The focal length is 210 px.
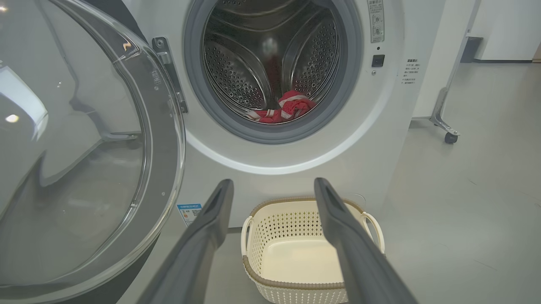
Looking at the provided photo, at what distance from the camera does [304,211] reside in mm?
586

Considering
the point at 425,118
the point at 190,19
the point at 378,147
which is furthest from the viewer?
the point at 425,118

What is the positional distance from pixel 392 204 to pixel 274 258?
528 millimetres

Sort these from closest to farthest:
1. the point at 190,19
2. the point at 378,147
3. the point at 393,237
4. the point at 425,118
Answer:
the point at 190,19, the point at 378,147, the point at 393,237, the point at 425,118

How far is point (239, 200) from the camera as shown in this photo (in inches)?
22.29

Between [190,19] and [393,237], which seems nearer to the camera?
[190,19]

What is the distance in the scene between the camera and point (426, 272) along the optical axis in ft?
1.93

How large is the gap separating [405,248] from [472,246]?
0.911 feet

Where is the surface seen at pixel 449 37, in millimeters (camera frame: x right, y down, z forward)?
(819, -569, 899)

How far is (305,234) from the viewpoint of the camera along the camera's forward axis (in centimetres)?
62.7

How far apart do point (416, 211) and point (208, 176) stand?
0.77 metres

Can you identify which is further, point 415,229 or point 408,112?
point 415,229

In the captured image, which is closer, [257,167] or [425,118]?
[257,167]

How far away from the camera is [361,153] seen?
0.50m

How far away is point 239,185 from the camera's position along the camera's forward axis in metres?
0.55

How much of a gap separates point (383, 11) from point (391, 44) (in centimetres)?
5.7

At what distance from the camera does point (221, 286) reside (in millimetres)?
489

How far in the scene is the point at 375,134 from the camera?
46.8 centimetres

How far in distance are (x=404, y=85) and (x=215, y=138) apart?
0.41 meters

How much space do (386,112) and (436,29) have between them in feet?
0.53

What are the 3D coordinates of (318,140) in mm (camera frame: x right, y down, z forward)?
(115, -49, 494)

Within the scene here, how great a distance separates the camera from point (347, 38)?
1.225ft

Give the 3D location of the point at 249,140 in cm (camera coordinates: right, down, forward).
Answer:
(-5.1, -5.0, 50.0)
